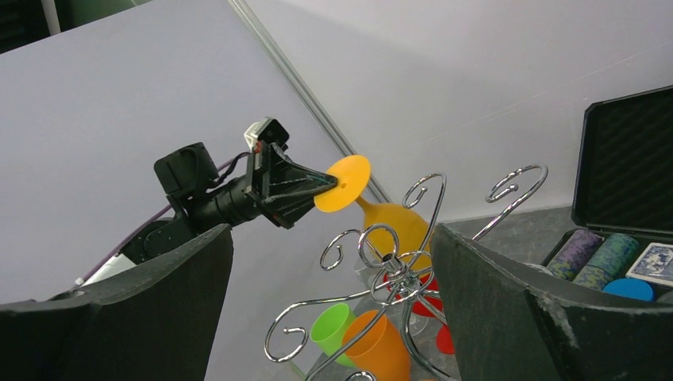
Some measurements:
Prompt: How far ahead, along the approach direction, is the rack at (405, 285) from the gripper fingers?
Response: 27 millimeters

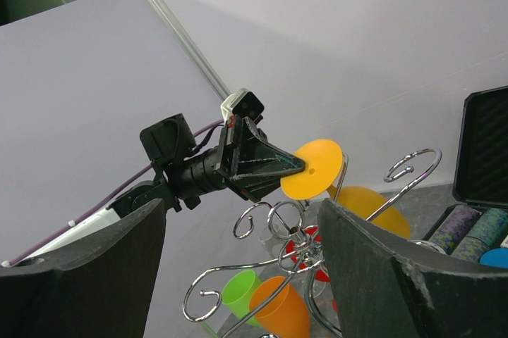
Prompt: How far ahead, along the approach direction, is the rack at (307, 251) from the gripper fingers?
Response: 29 millimeters

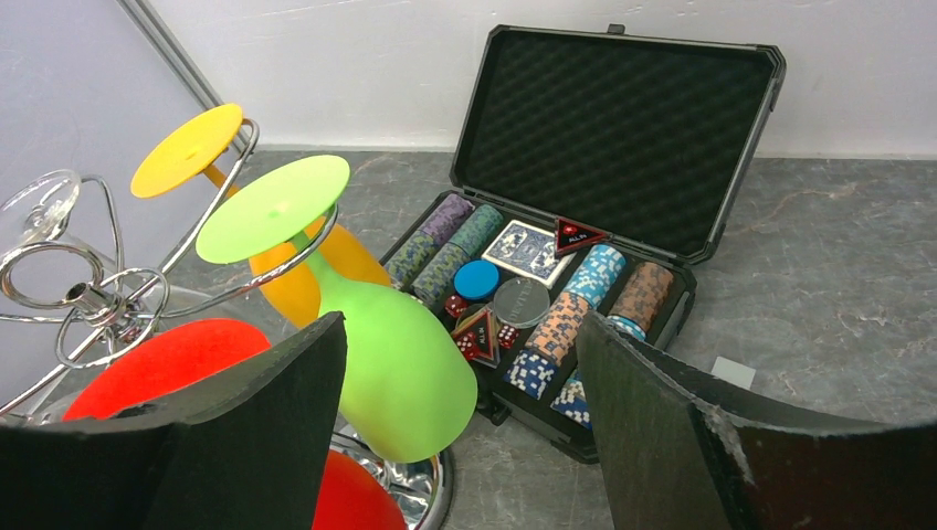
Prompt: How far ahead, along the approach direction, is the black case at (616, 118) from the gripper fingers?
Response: 376 millimeters

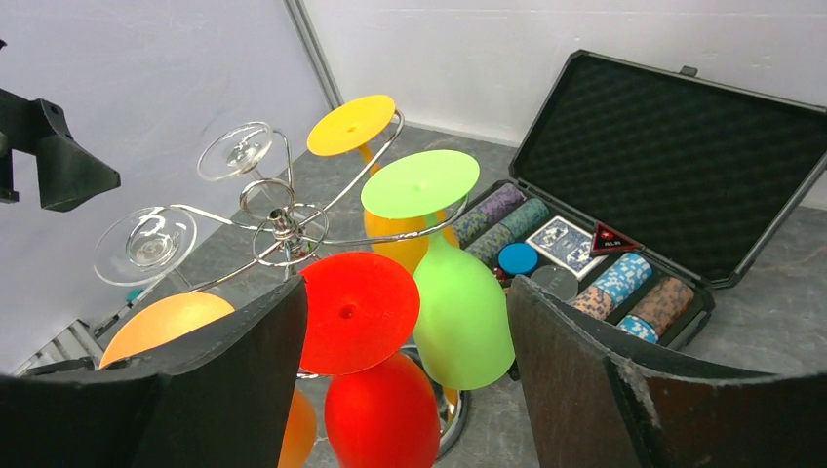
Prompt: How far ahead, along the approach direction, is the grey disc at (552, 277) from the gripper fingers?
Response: 205 millimeters

